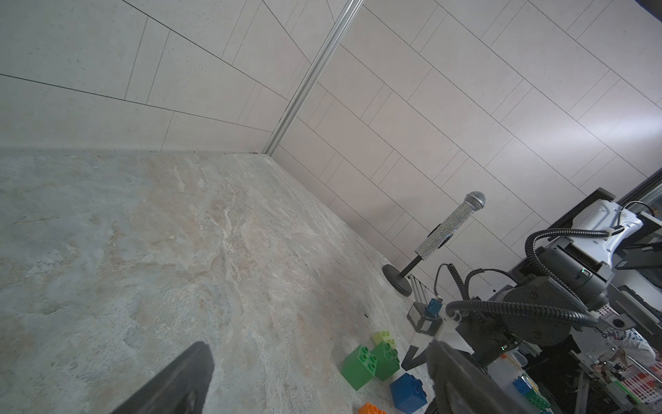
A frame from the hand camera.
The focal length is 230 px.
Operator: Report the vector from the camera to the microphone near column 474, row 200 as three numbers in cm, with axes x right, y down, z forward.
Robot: (38.9, -2.8, 59.7)
